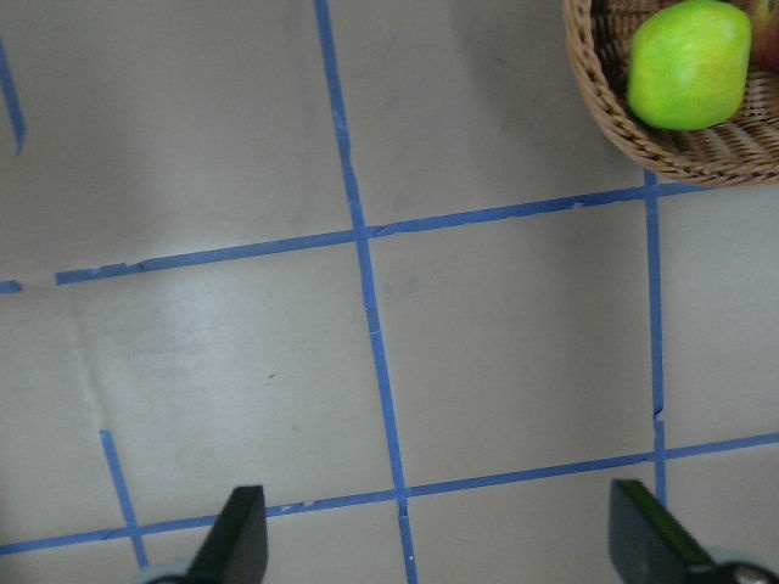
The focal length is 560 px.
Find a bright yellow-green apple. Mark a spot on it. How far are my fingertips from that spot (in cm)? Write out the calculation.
Where the fingertips would meet: at (434, 499), depth ≈ 16.0 cm
Bright yellow-green apple: at (690, 49), depth ≈ 37.4 cm
Forward = object depth − fingertip depth = 37.4 − 16.0 = 21.4 cm
Right of the fingertips ≈ 18.6 cm
Down from the fingertips ≈ -22.0 cm
Total distance = √(forward² + right² + down²) = √(21.4² + 18.6² + (-22.0)²) = 35.9 cm
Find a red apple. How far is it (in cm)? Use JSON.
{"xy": [761, 48], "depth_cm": 38.7}
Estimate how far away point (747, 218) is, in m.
0.46
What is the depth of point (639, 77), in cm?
39.6
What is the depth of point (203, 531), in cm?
51.3
